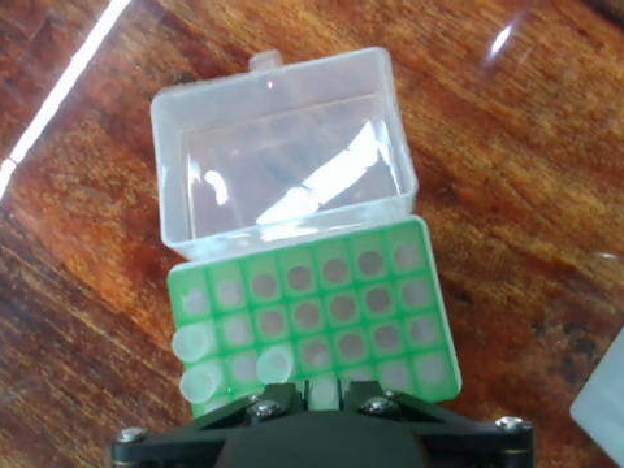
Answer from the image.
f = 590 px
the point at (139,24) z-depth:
413 millimetres
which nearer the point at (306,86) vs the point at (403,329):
The point at (403,329)
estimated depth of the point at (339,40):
403 millimetres
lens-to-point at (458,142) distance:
397 millimetres
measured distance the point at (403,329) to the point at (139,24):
288 millimetres
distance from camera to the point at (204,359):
270 millimetres
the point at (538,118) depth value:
393 millimetres
